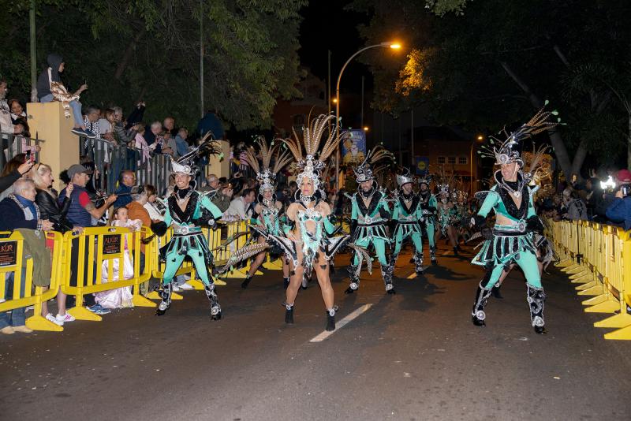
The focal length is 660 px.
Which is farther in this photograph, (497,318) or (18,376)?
(497,318)

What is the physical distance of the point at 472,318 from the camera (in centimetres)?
889

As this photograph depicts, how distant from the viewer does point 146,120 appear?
23.8 metres

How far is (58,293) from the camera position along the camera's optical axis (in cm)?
918

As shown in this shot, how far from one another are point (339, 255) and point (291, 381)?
51.0 ft

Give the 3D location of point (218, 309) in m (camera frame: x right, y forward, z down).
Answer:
(-1.39, 9.39, 1.41)

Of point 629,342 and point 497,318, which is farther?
point 497,318

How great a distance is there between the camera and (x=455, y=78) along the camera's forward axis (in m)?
28.0

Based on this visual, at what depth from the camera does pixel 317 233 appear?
28.7 ft

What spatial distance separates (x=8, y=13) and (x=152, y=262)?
9.17m

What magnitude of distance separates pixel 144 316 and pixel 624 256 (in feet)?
22.1

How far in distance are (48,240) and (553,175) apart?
30.5m

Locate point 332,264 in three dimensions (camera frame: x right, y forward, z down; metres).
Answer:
(0.38, 14.70, 1.20)

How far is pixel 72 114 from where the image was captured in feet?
43.3

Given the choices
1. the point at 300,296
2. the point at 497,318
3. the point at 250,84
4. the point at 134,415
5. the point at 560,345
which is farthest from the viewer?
the point at 250,84

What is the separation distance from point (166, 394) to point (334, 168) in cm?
2672

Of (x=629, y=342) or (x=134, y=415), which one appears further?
(x=629, y=342)

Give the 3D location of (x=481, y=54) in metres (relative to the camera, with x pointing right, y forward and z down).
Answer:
(6.66, 26.48, -6.28)

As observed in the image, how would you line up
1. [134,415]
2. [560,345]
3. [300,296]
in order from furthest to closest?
[300,296], [560,345], [134,415]

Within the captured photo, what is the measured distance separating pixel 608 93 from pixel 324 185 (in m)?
19.0

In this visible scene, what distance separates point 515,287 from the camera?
42.7 ft

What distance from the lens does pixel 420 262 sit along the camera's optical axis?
600 inches

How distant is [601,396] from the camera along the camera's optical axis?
18.6 ft
